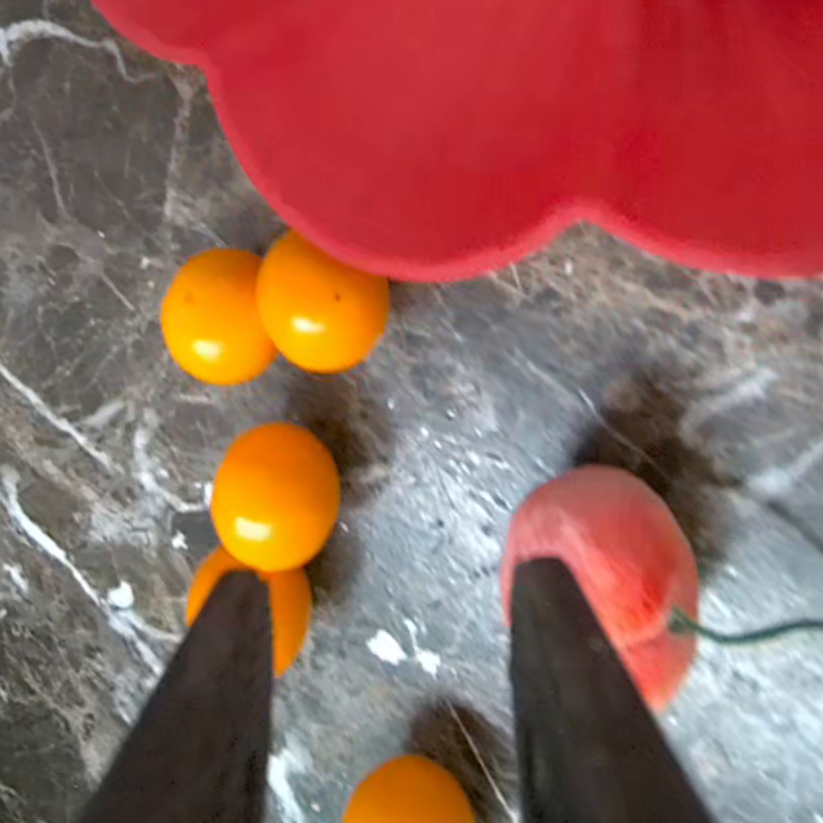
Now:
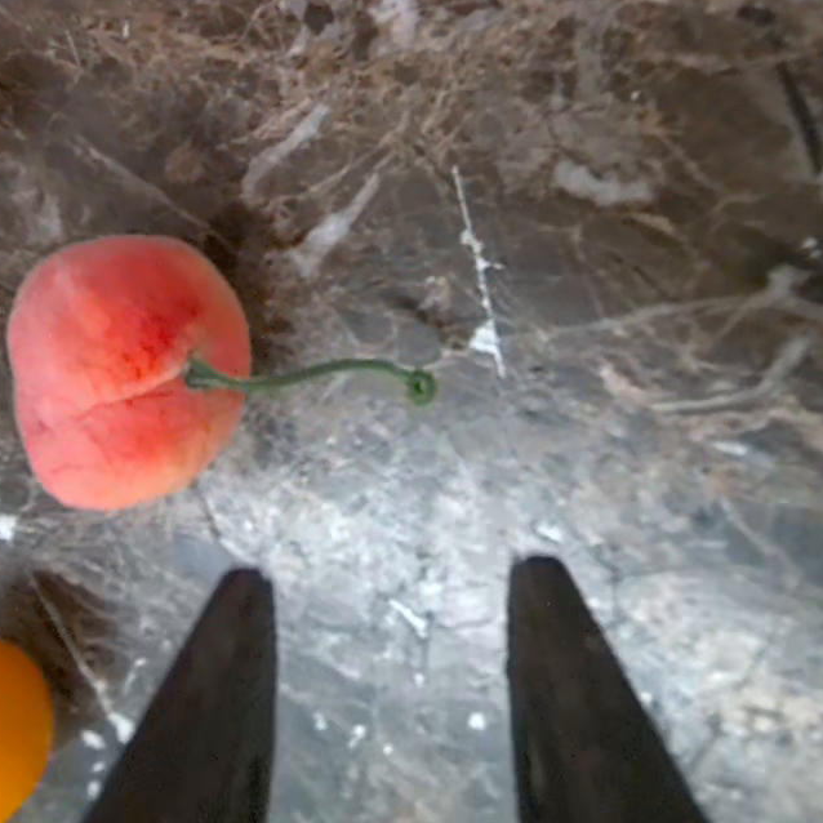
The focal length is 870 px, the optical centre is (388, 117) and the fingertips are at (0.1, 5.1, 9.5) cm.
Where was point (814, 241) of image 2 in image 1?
out of view
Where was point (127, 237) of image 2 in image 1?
[593, 475]
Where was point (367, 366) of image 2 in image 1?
out of view
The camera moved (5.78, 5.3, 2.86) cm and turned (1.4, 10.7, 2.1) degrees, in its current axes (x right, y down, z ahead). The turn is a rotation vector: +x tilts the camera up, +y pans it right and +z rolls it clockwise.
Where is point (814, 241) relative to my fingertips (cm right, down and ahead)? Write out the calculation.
In image 1: out of view, so can't triangulate
Estimated depth ≈ 13.3 cm
Right of the camera = (x − centre x) × depth / focal length = (814 − 388) × 13.3 / 870 = 6.5 cm
Down from the camera = (y − centre y) × depth / focal length = (241 − 117) × 13.3 / 870 = 1.9 cm
Offset = (right, down, depth) − fingertips = (6.5, 1.9, 13.3) − (0.1, 5.1, 9.5) = (6.4, -3.2, 3.8) cm
Between the fingers? no
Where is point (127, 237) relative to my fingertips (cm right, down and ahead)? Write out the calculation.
In image 1: (593, 475)
Lens distortion: small
Corrected for the turn = (593, 475) rotated by (-1.4, -10.7, -2.1) degrees = (441, 485)
Shift in x = 441 − 127 = 314 px
Pixels from centre = 441 − 388 = 53 px
Depth = (focal length × move right − pixels from centre × move ahead) / shift = (870 × 5.78 − 53 × 2.86) / 314 = (5028.6 − 151.58) / 314 = 4877.02 / 314 = 15.5 cm
Right of the camera = (x − centre x) × depth / focal length = (127 − 388) × 15.5 / 870 = -4.7 cm
Down from the camera = (y − centre y) × depth / focal length = (237 − 117) × 15.5 / 870 = 2.1 cm
Offset = (right, down, depth) − fingertips = (-4.7, 2.1, 15.5) − (0.1, 5.1, 9.5) = (-4.8, -3.0, 6.0) cm
Between the fingers? no
